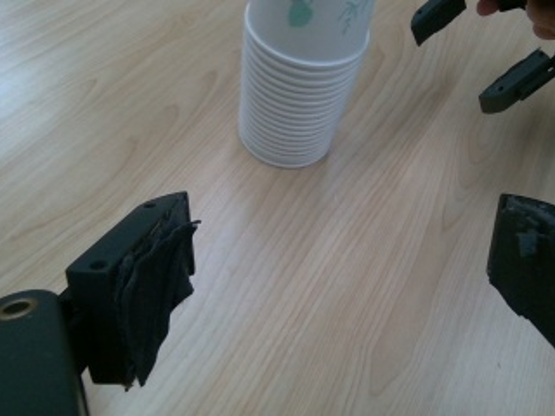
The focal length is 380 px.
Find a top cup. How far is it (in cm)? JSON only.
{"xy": [314, 30], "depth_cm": 18.3}
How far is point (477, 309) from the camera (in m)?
0.249
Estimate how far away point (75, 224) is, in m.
0.231
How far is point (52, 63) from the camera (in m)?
0.289
